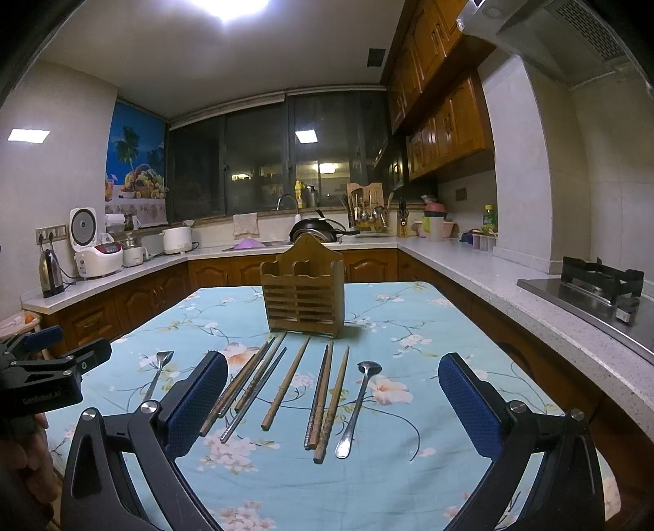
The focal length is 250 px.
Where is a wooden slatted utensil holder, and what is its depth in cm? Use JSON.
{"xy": [303, 284], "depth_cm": 44.3}
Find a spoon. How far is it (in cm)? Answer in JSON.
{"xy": [368, 367], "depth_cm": 34.5}
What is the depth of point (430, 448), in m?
0.190
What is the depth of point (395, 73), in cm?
141.0
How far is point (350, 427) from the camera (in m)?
0.235
